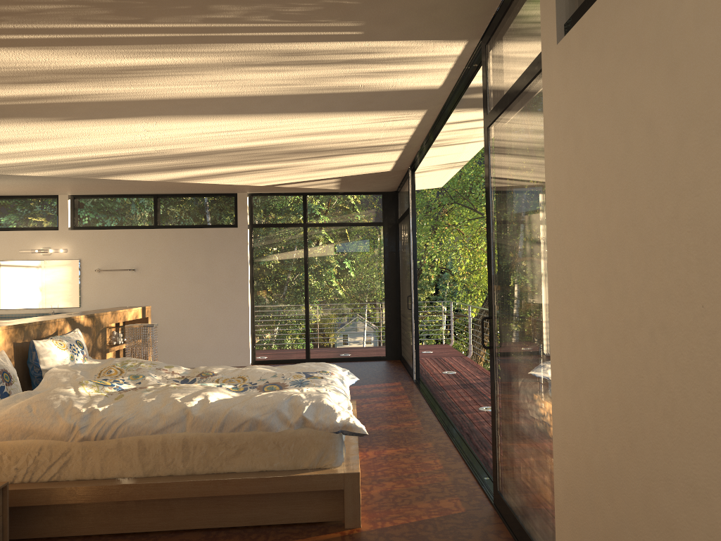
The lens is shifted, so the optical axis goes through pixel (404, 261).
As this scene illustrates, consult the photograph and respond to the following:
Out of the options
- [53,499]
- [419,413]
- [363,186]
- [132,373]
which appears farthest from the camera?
[363,186]

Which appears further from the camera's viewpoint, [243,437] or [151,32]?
[243,437]

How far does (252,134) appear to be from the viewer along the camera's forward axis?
4.48m

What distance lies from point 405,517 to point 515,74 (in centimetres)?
221

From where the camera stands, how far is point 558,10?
2.09m

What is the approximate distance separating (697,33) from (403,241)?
23.0 feet

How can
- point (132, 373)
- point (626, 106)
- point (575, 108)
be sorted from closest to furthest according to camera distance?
point (626, 106), point (575, 108), point (132, 373)

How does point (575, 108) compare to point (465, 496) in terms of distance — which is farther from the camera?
point (465, 496)

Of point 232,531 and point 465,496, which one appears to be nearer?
point 232,531

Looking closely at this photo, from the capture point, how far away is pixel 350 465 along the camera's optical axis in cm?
315

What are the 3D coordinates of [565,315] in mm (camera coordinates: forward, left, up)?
(2056, -532, -181)

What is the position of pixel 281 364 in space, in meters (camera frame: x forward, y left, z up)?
(8.96, 1.77, -1.49)

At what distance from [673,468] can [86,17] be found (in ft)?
8.01

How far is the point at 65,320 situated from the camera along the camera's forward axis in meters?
4.55

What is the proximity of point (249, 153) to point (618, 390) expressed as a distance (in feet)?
13.3

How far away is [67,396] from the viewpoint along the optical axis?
3.21 m

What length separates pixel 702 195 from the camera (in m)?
1.25

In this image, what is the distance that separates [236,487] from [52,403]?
40.8 inches

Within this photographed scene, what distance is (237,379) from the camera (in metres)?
4.04

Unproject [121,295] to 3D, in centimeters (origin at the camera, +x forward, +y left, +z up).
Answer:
(874, 397, -48)

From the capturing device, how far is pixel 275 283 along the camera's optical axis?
905cm

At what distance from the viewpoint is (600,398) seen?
178 centimetres

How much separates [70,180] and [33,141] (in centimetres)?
160
